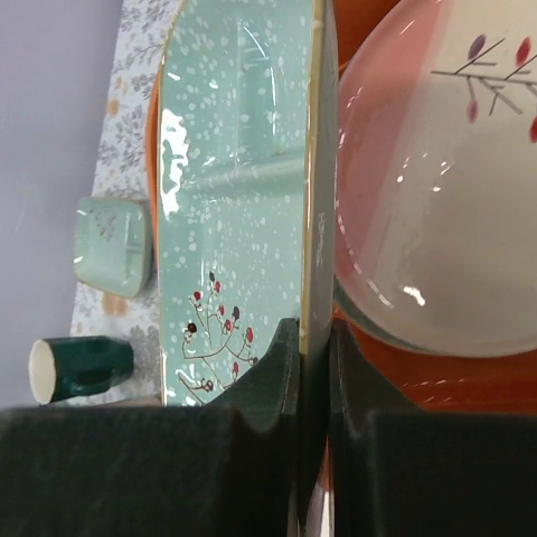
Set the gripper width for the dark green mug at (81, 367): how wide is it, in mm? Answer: Approximately 80 mm.
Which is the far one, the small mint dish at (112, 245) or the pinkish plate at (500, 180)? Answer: The small mint dish.
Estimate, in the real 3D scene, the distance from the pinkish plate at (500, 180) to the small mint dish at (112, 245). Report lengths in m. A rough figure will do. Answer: About 0.62 m, straight-line.
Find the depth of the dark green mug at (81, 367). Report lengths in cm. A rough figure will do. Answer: I'd say 56 cm.
